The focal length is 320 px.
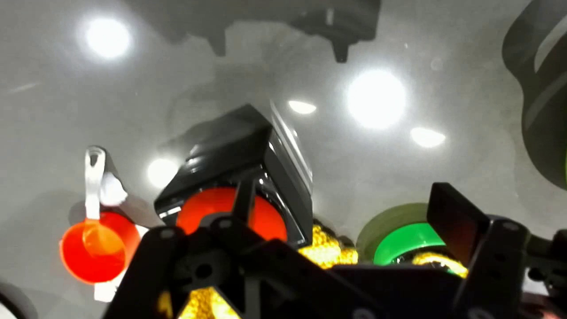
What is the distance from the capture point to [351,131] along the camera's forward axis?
12.12 inches

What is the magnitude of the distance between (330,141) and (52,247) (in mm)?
371

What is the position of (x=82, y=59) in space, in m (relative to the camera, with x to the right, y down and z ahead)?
(-0.183, -0.091, 0.294)

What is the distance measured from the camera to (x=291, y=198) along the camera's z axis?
272 millimetres

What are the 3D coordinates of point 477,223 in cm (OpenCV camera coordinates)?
(7.4, 2.4, 12.5)

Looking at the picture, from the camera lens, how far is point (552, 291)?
11.3 cm

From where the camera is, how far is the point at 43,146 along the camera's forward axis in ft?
1.11

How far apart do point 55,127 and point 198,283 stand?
30.4cm

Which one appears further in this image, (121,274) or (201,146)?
(121,274)

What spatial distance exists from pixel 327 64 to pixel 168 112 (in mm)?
156

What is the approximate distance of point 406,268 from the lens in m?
0.10

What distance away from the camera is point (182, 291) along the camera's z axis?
0.356 feet

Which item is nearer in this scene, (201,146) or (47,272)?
(201,146)

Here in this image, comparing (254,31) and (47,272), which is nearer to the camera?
(254,31)

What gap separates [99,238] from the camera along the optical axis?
36.8 cm

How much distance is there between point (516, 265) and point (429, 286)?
2.4cm

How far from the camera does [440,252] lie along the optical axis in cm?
34.4
